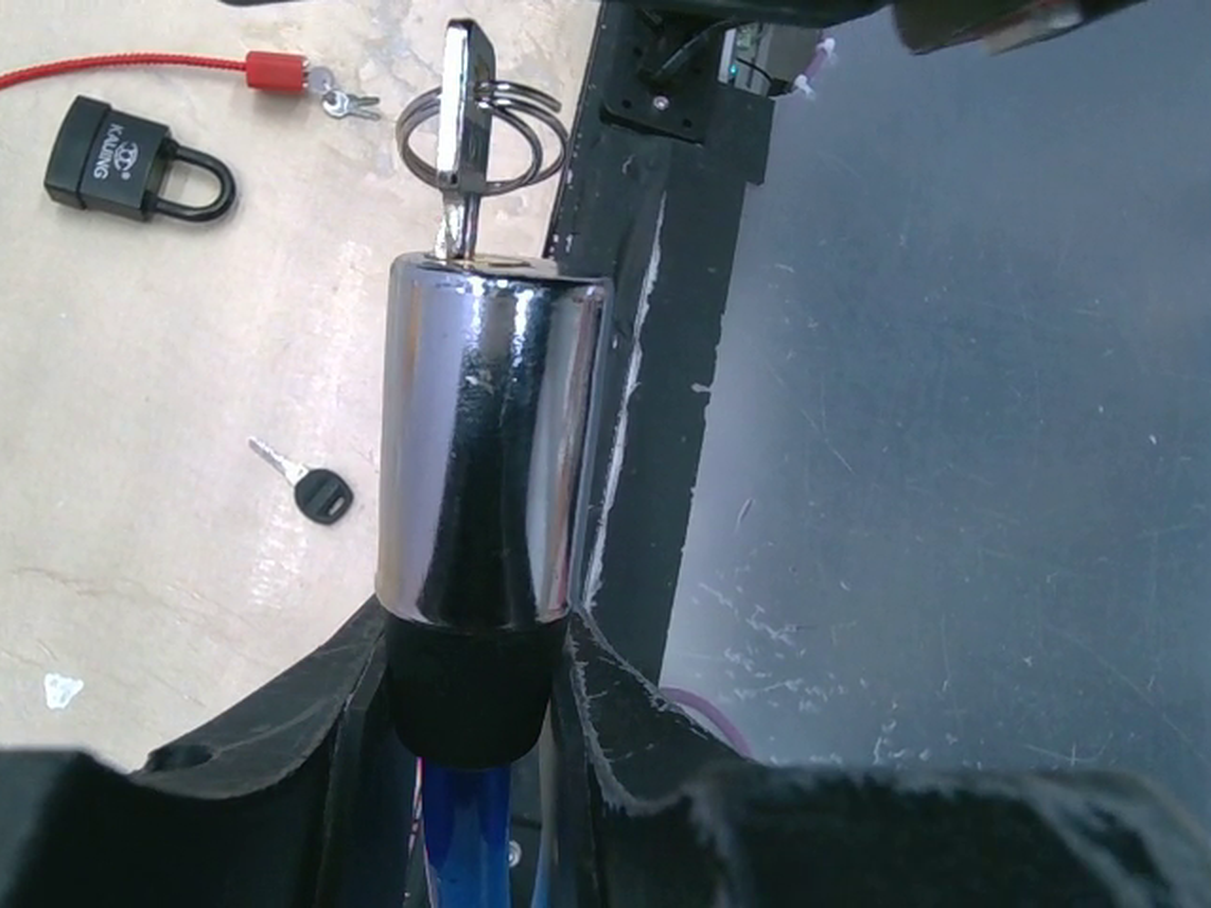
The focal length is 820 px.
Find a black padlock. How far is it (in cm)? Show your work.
Pixel: (114, 152)
Opposite edges: (129, 216), (160, 124)
Size in the image = √((160 − 129)² + (216 − 124)²) = 97 px
Physical size ≈ 5.4 cm
Distance from the camera = focal length × physical size / size in the image = 820 × 5.4 / 97 = 45.6 cm
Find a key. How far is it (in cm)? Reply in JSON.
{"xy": [326, 496], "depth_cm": 42.4}
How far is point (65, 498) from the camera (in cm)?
40.5
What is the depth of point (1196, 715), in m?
0.499
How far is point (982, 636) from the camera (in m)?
0.481
